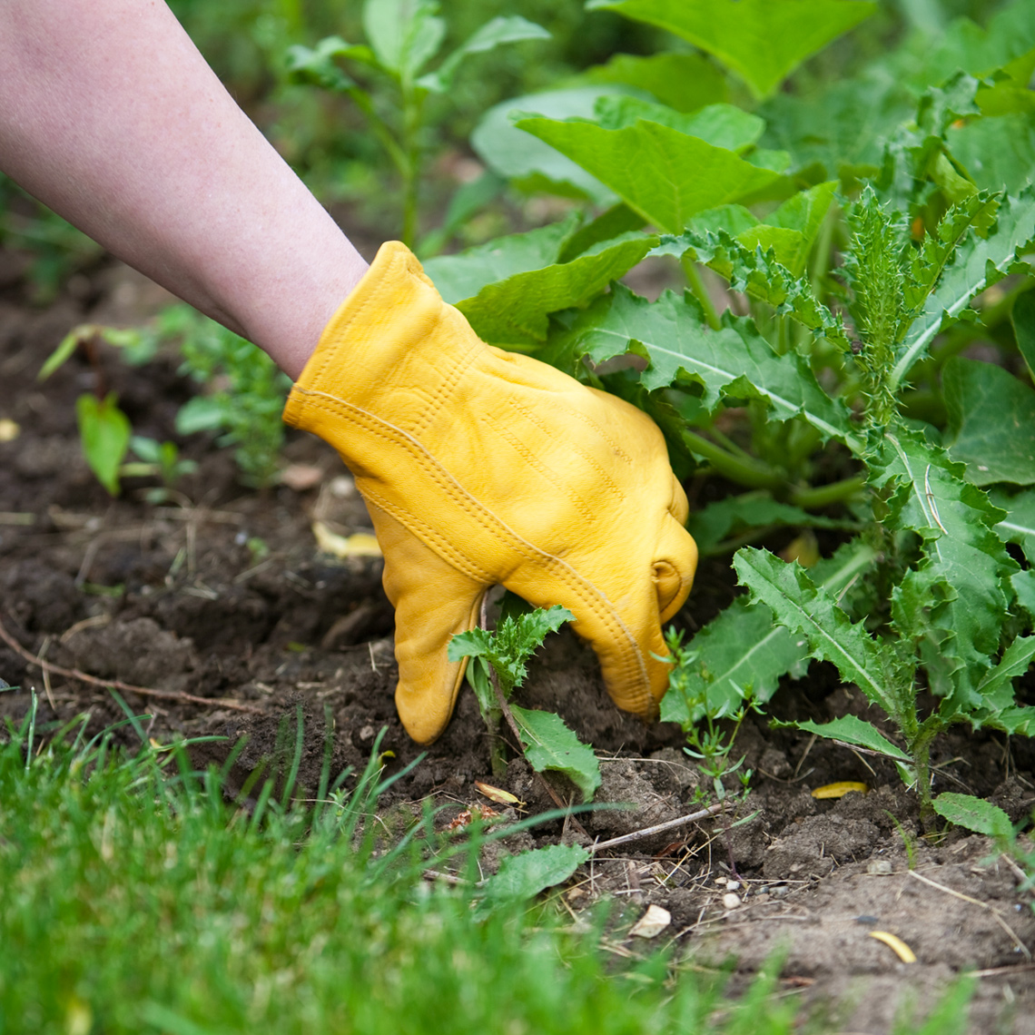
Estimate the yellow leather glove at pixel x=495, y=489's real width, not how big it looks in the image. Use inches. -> 4.4 inches
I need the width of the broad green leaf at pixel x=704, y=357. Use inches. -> 1.4 inches
